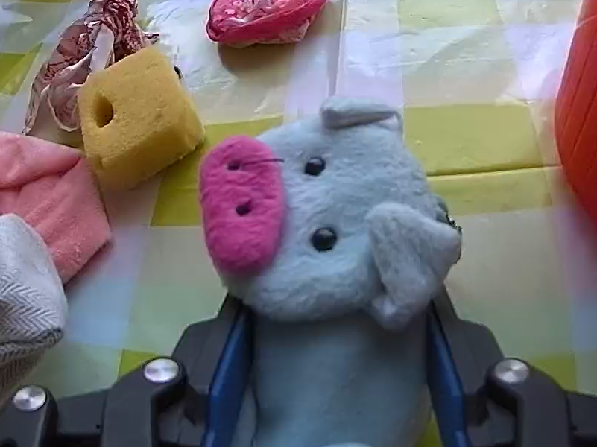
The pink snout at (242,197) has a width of 20mm.
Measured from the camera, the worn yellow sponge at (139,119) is 186mm away.
